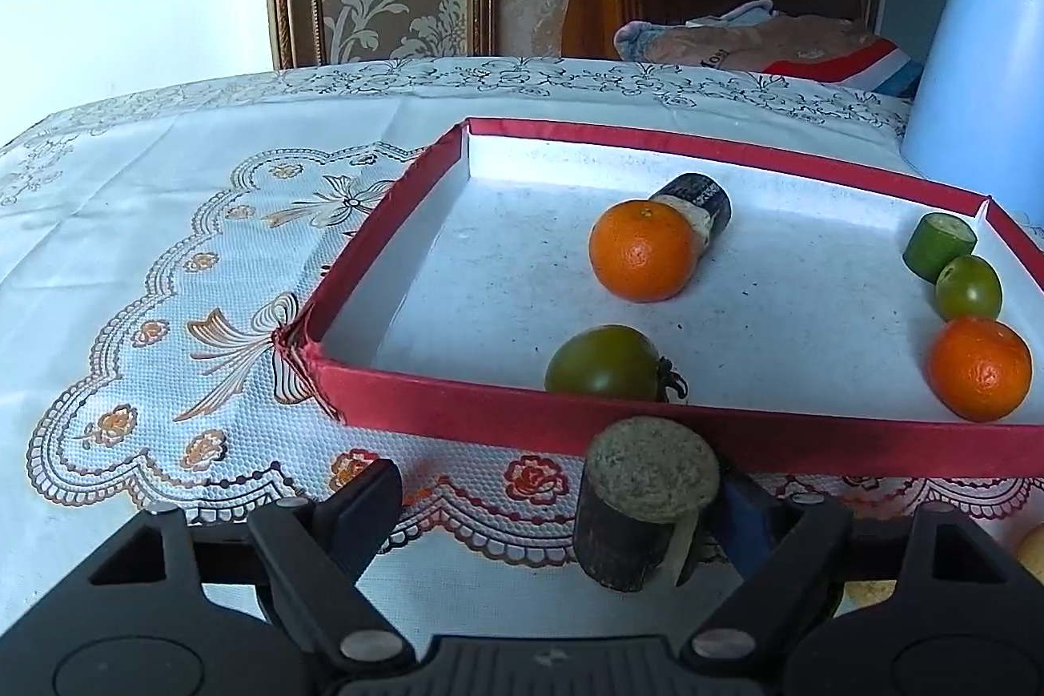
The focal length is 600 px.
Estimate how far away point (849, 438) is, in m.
0.154
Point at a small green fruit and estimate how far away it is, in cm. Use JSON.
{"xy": [969, 287], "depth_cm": 21.8}
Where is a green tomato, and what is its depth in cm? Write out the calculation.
Location: (604, 364)
Edges: (553, 356), (671, 366)
Size in pixels = √((671 − 553)² + (366 − 356)²) = 118 px
Actual size ≈ 3.4 cm
Distance from the camera = focal length × actual size ÷ size in pixels = 600 × 3.4 ÷ 118 = 17.3 cm
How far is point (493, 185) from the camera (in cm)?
31.5
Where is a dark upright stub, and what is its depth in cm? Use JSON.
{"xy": [648, 514], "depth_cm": 11.5}
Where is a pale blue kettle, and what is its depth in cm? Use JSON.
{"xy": [1013, 66], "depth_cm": 30.5}
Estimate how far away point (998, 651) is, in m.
0.047
